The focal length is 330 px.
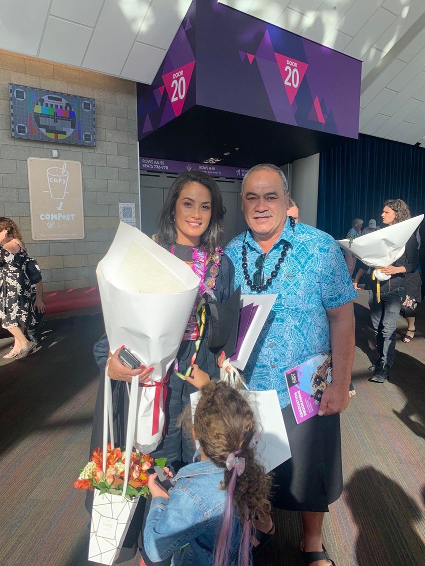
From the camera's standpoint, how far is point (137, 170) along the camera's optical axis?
18.2 feet

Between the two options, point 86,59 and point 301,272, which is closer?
point 301,272

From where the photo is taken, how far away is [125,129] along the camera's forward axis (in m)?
5.33

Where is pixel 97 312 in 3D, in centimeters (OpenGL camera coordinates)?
(-188, -49, -535)

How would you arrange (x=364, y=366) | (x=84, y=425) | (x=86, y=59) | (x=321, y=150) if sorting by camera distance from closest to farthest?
(x=84, y=425), (x=364, y=366), (x=86, y=59), (x=321, y=150)

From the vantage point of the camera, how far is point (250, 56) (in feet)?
13.5

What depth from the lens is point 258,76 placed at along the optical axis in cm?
423

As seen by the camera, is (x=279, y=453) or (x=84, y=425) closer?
(x=279, y=453)

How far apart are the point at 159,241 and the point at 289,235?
514 mm

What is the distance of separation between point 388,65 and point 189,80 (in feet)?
13.0

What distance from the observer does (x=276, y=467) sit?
1.18 m

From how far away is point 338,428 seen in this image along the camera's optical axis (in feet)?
4.13

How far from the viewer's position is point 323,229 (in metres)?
8.60

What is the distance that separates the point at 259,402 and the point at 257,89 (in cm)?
432

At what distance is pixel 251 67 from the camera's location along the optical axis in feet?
13.6

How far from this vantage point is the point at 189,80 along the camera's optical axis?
13.0 ft

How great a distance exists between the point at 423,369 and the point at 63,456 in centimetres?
330

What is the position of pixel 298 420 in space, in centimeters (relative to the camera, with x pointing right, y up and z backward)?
(31, -49, -116)

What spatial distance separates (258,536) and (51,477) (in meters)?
1.23

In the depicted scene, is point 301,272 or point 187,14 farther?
point 187,14

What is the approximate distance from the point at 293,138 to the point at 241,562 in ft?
18.6

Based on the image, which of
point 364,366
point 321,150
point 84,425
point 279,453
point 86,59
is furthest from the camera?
point 321,150

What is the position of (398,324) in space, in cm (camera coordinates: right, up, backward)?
(271, -61, -479)
